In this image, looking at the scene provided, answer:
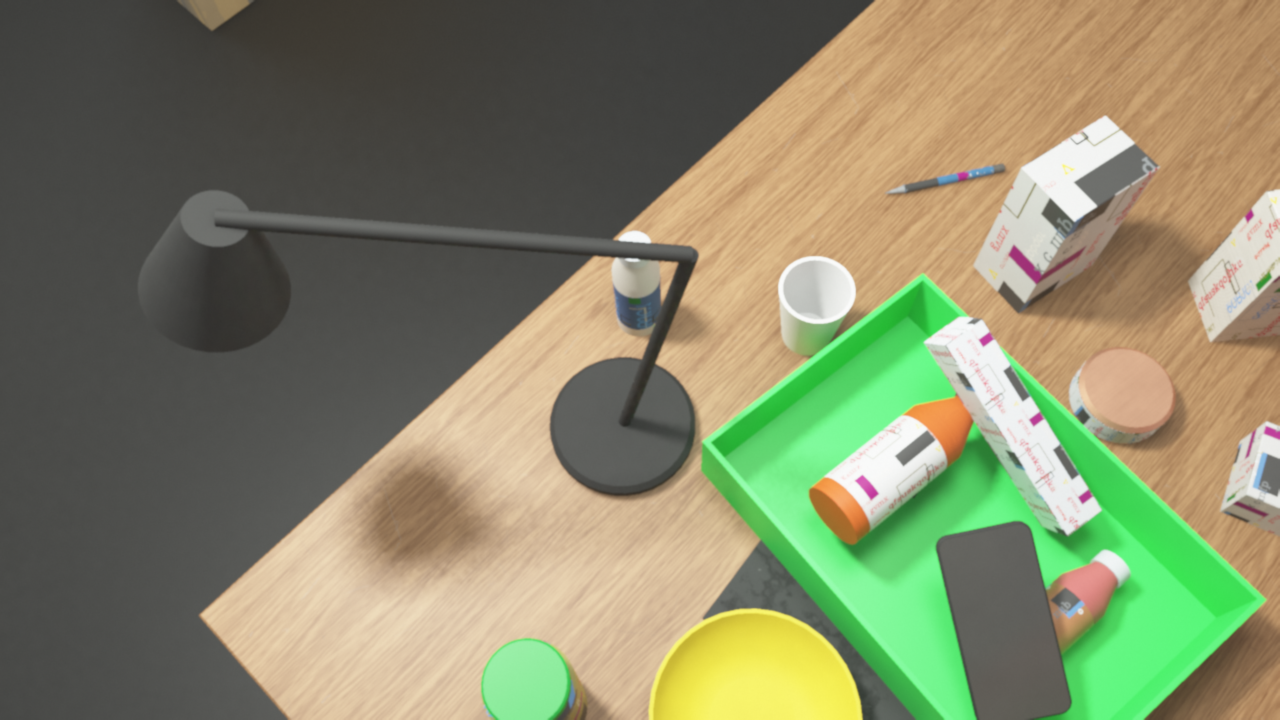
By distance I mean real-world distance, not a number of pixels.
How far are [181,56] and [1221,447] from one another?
6.812ft

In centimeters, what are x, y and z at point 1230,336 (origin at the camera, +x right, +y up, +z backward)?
(55.7, 2.2, -101.2)

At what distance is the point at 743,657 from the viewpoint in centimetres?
90.0

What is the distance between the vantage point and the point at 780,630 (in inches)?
34.94

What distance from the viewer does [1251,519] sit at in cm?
93.6

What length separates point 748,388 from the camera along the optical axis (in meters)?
1.016

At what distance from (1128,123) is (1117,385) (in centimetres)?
32.8

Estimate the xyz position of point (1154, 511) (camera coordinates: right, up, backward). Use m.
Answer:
(0.426, -0.126, -0.889)

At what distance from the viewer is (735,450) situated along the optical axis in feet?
3.237

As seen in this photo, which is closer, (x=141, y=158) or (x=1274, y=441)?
(x=1274, y=441)

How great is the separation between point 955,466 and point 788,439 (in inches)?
5.98

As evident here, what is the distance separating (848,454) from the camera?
3.220ft

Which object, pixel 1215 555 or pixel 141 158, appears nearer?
pixel 1215 555

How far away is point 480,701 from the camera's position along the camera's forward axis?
35.53 inches

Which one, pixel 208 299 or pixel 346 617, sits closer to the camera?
pixel 208 299

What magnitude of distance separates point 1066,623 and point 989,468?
0.158 meters

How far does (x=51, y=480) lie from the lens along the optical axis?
1.848m
